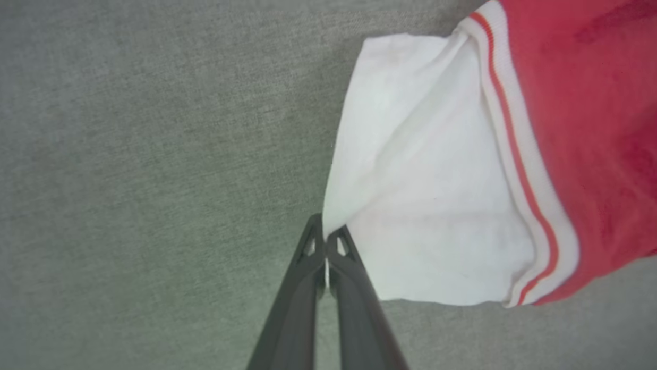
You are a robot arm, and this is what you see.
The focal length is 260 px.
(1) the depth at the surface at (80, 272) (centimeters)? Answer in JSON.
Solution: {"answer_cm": 13.0}
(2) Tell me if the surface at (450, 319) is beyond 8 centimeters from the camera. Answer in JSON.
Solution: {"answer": true}
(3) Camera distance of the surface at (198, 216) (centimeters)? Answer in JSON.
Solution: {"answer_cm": 13.0}
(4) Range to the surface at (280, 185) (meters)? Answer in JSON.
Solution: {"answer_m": 0.131}
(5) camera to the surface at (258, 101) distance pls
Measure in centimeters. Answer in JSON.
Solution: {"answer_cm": 12.8}
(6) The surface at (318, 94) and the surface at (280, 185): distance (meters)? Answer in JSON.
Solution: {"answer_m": 0.049}
